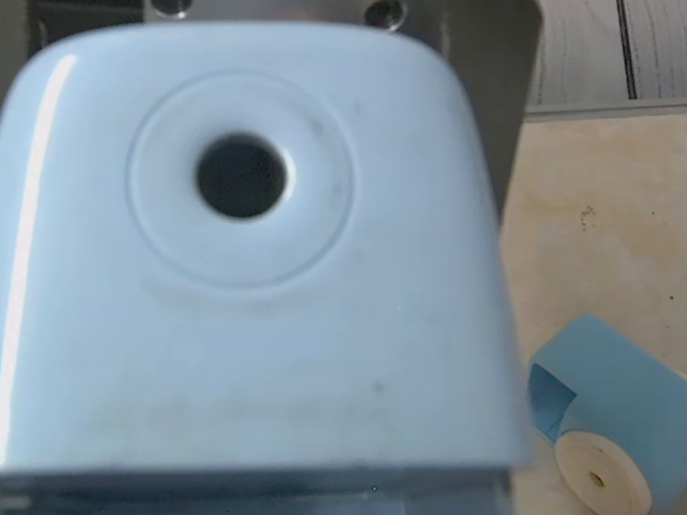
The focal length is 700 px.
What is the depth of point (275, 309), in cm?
6.6
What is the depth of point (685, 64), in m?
0.616
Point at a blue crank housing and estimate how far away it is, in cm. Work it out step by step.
Pixel: (621, 431)
Endpoints: (562, 473), (664, 365)
Apparent size = sqrt((664 - 562)^2 + (473 - 365)^2) = 149 px
Actual size ≈ 7.4 cm
Distance from the camera = focal length * actual size / apparent size = 700 * 7.4 / 149 = 34.8 cm
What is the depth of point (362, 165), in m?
0.074
